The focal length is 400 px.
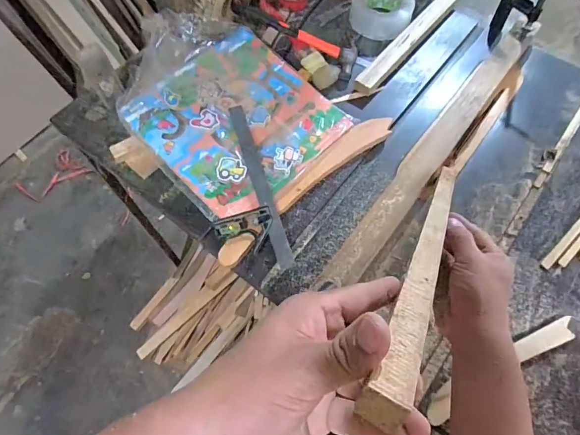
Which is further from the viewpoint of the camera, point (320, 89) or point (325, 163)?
point (320, 89)

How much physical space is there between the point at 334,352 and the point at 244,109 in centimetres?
57.9

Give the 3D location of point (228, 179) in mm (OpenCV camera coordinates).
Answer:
(-101, -63, 656)

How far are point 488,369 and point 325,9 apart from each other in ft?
2.720

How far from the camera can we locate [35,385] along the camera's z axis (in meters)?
1.412

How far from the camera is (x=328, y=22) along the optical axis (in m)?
0.889

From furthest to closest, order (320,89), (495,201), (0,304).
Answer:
(0,304) → (320,89) → (495,201)

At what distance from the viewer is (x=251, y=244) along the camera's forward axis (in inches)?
24.72

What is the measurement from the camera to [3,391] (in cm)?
139.0

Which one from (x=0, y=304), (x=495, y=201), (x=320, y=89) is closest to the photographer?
(x=495, y=201)

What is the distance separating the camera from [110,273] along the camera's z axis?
153.2 cm

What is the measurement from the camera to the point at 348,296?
257 mm

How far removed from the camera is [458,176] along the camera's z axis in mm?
696

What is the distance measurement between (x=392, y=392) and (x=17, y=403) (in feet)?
5.419

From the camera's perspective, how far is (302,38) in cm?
78.7

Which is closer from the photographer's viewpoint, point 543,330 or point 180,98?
point 543,330

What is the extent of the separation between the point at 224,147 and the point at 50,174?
4.336ft

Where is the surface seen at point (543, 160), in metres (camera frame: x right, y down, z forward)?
(0.461, -0.103, 0.712)

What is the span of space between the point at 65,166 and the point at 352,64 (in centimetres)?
140.6

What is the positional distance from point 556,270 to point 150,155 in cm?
69.5

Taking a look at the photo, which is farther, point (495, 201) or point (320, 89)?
point (320, 89)

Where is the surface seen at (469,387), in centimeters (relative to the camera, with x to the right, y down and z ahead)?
(16.8, 15.9, 36.9)

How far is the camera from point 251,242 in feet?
2.062
